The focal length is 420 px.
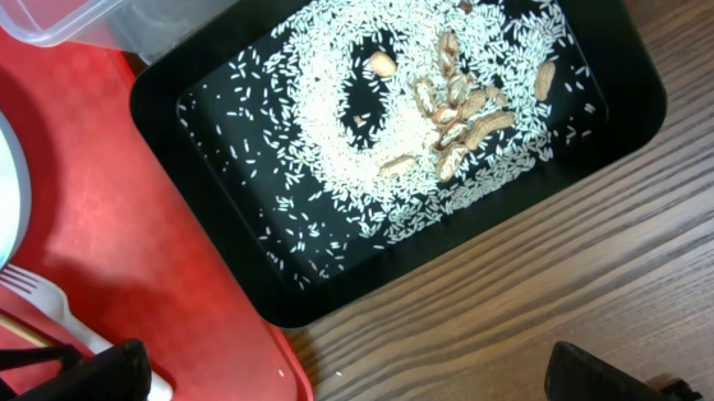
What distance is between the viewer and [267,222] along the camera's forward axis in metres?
0.295

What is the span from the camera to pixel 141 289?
0.313m

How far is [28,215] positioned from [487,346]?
35.7 centimetres

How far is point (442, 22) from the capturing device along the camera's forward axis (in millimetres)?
264

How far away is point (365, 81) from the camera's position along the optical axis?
27.3cm

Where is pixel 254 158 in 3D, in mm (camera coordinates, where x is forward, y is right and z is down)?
(288, -71, -29)

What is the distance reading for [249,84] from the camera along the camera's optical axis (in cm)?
28.0

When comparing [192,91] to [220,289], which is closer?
[192,91]

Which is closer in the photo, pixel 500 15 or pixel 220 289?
pixel 500 15

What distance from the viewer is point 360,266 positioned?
0.969 ft

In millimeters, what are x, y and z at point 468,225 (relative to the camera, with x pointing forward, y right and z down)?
(271, 72, 16)

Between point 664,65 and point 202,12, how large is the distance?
28.7cm

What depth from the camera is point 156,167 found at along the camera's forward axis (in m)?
0.295

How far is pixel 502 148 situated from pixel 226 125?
0.613ft

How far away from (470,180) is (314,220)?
4.34 inches

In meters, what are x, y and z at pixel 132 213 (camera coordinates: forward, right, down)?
(0.303, -0.167, 0.010)

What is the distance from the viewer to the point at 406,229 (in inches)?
11.40

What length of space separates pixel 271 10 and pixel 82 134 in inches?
6.56

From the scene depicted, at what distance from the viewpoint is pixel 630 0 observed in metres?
0.255

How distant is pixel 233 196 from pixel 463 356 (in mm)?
205

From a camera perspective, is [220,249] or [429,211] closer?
[220,249]
